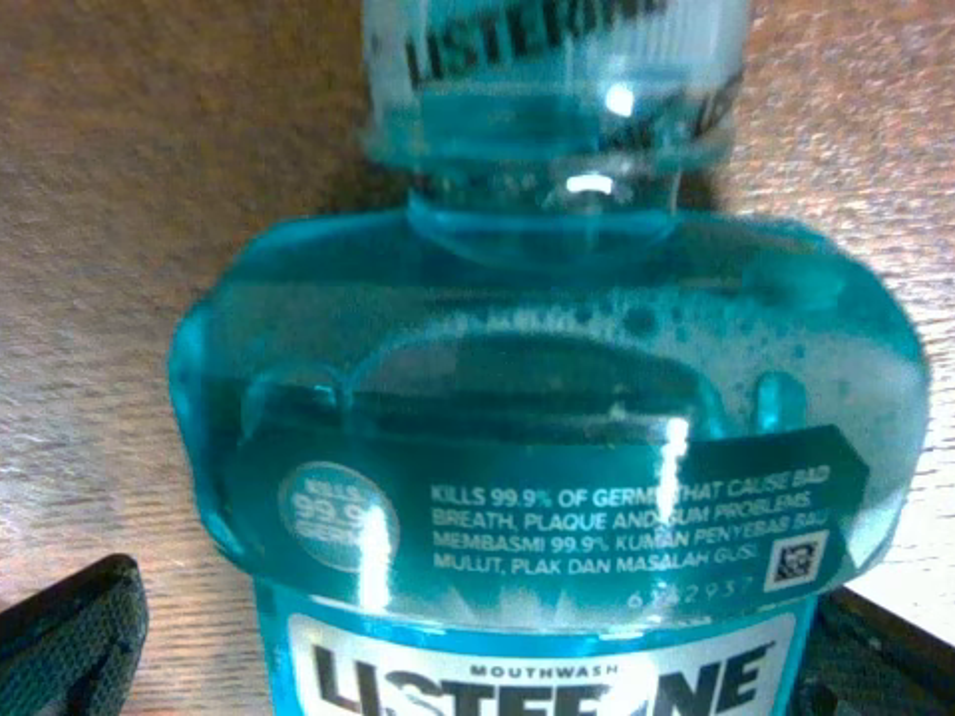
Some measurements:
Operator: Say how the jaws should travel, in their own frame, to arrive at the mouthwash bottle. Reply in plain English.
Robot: Measured from the fingertips in the gripper frame, the mouthwash bottle lies 0.9 centimetres to the right, 4.7 centimetres up and 2.5 centimetres back.
